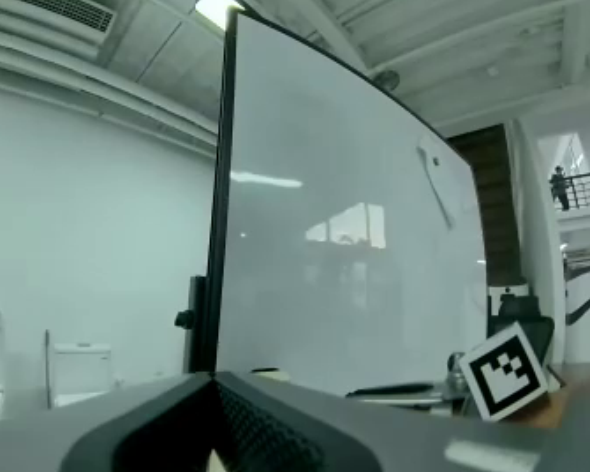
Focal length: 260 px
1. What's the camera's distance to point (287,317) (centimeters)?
roughly 41.7 centimeters
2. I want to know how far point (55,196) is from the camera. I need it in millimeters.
roughly 1456 millimeters
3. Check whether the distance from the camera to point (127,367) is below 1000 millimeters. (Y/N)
N
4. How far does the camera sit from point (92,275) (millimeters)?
roughly 1727 millimeters
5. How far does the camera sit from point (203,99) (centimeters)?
roughly 215.5 centimeters
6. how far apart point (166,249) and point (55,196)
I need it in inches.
roughly 44.7 inches
